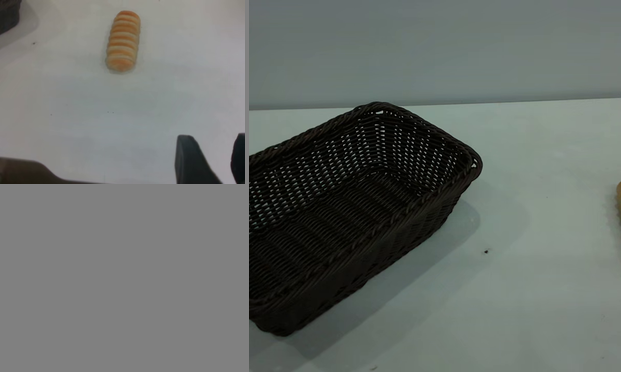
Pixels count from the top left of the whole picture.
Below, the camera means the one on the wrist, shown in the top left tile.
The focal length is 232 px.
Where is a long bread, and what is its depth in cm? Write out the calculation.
Location: (123, 41)
Edge pixels: (109, 38), (138, 44)
Size in the image = sqrt((138 - 109)^2 + (44 - 38)^2) = 30 px
Physical size ≈ 6.3 cm
Depth = focal length * physical size / size in the image = 232 * 6.3 / 30 = 48.7 cm
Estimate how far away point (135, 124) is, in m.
0.433
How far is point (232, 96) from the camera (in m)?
0.469
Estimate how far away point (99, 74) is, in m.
0.476
